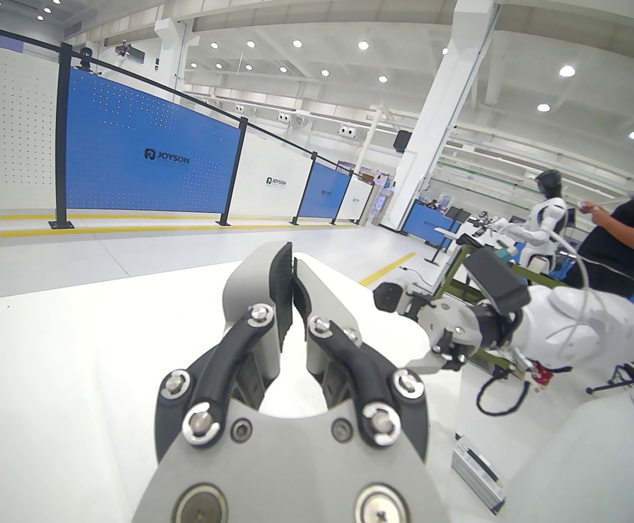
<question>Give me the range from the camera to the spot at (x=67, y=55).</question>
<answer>Around 1.22 meters</answer>
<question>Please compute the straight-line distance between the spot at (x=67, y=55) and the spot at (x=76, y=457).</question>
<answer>Around 2.13 meters</answer>
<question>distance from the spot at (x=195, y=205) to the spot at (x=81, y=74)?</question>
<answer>Around 1.27 meters</answer>
